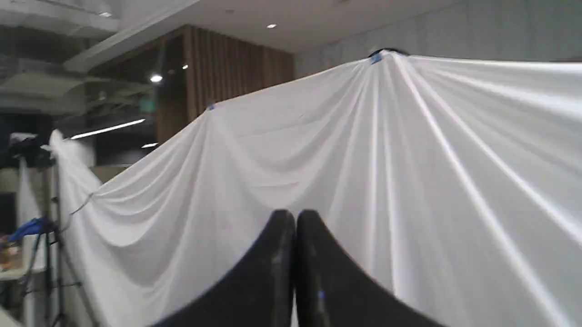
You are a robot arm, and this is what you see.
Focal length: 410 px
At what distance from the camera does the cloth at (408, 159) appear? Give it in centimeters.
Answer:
152.5 cm
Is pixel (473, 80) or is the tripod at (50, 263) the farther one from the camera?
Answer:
The tripod at (50, 263)
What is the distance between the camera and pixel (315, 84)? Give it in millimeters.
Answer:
1921 mm
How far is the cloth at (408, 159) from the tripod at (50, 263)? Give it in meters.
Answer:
2.765 m
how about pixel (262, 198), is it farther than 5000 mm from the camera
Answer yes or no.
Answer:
No
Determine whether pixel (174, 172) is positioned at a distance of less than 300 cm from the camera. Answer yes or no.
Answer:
Yes
